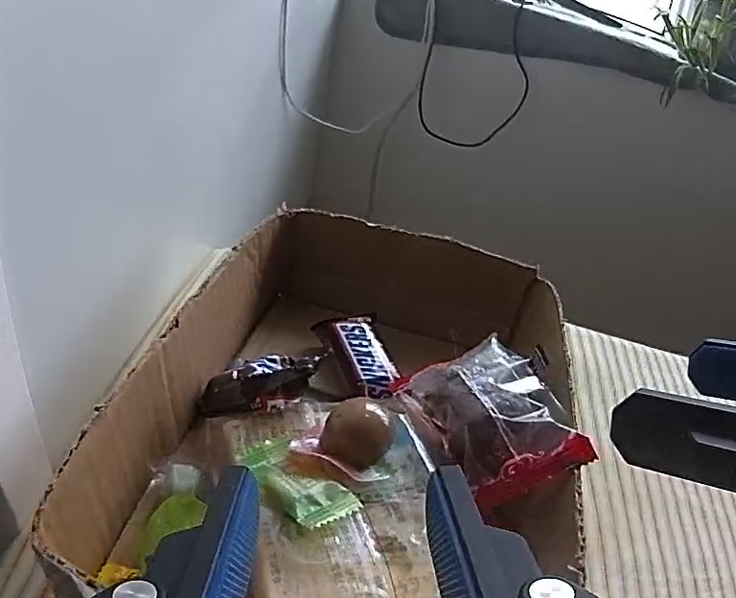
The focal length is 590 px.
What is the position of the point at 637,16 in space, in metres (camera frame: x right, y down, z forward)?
(0.678, -0.712, 1.248)

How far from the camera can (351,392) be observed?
293 millimetres

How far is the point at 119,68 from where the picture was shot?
0.758 ft

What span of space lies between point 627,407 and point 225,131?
0.347 meters

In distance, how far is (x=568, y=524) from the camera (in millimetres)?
195

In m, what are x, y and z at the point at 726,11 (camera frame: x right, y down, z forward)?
(0.470, -0.379, 0.600)

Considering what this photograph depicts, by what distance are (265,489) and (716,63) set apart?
720 millimetres

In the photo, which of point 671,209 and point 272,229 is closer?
point 272,229

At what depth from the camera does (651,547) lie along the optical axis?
0.258 metres

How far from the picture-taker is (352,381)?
29.5 cm

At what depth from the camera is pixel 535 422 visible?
219mm

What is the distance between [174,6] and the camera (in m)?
0.264

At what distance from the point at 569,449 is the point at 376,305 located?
17.7 cm

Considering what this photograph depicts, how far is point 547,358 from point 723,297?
2.174 feet

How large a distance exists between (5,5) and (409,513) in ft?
0.747

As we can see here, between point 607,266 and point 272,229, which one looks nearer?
point 272,229

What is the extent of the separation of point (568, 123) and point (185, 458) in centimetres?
64.4

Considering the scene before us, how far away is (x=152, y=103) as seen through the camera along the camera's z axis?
0.277m

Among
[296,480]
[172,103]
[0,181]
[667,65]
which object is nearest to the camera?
[0,181]

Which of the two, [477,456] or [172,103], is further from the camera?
[172,103]

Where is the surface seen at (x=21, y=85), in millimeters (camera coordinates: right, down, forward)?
(-117, -75, 167)

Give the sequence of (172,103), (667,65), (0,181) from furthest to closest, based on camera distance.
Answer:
1. (667,65)
2. (172,103)
3. (0,181)

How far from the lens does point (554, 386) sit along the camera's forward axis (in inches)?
10.57
